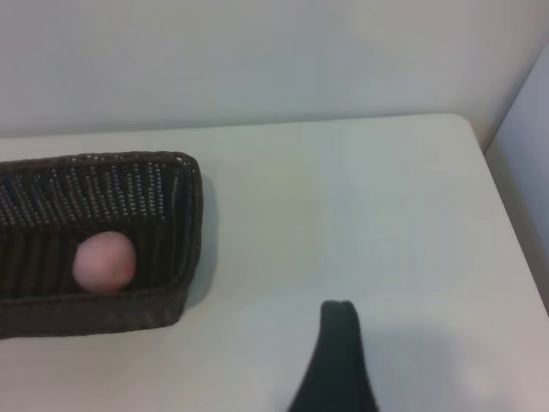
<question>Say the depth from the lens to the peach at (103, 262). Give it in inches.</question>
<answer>18.9 inches</answer>
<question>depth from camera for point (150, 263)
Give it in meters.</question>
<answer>0.519 meters</answer>
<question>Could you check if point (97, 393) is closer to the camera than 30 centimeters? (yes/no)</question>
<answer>No</answer>
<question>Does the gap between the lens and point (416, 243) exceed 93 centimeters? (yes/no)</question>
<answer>No</answer>
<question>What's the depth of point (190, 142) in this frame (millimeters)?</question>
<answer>669 millimeters</answer>
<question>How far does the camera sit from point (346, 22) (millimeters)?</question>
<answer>563 millimeters</answer>
